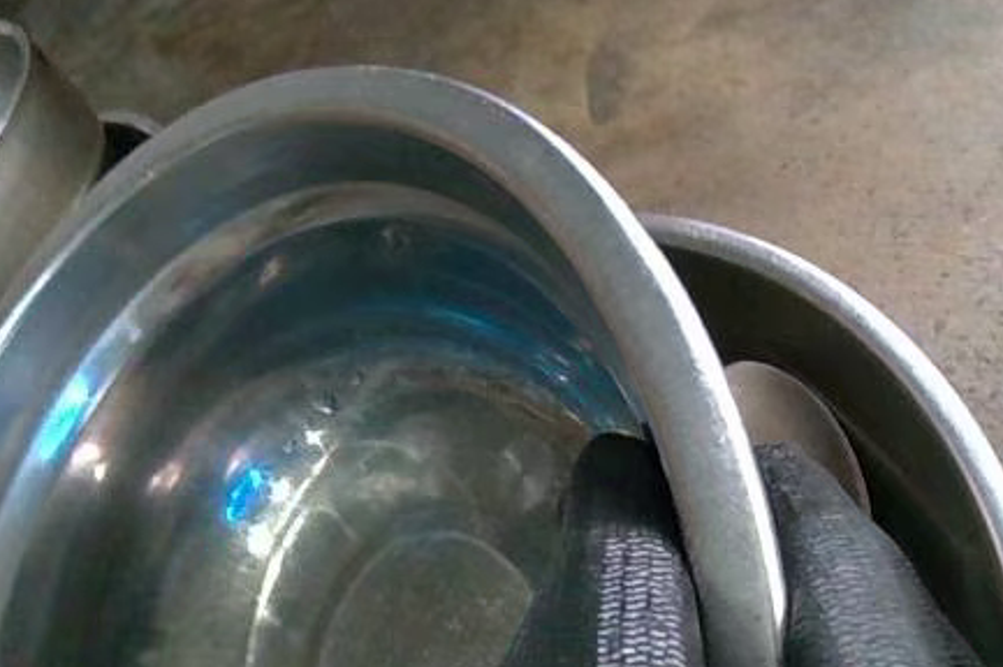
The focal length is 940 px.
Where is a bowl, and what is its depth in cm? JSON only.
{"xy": [772, 309], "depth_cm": 16.0}
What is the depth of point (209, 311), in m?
0.15
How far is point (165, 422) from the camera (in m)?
0.16
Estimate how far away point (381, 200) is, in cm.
13.2
